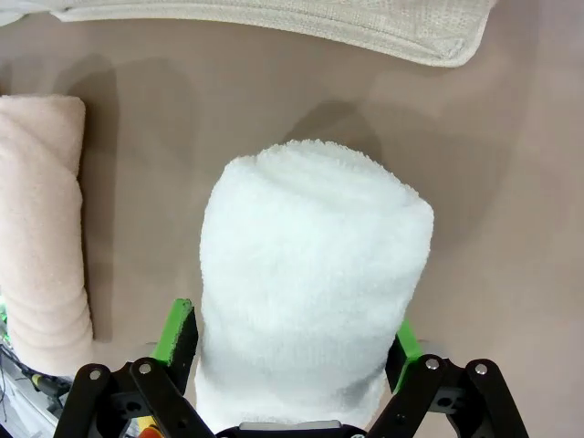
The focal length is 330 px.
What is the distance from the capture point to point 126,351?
0.781 feet

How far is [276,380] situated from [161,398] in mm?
38

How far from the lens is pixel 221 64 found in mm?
154

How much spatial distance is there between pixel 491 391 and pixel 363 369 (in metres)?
0.044

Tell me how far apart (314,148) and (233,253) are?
0.141 feet

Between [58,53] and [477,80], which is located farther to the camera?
[58,53]

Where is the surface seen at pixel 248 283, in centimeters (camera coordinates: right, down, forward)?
(-1.3, 1.7, 9.5)

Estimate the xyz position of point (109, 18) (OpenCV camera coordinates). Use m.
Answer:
(-0.117, -0.131, 0.157)

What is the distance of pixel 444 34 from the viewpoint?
11.3 centimetres

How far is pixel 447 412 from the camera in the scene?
93mm

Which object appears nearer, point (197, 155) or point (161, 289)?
point (197, 155)

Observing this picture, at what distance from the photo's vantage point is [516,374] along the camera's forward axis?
0.161 meters

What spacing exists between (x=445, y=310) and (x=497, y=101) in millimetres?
111

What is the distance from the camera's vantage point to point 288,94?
15.0cm

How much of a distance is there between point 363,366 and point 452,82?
4.96 inches

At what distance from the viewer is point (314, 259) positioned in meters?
0.088

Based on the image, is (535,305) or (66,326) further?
(66,326)

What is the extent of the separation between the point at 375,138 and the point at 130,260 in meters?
0.172

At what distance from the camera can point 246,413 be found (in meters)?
0.106

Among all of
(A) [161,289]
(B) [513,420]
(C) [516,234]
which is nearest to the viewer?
(B) [513,420]

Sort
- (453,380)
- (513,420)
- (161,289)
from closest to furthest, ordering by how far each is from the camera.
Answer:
1. (513,420)
2. (453,380)
3. (161,289)

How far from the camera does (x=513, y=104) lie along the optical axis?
12.4 cm

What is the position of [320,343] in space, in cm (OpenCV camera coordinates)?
(0.8, 3.6, 9.6)
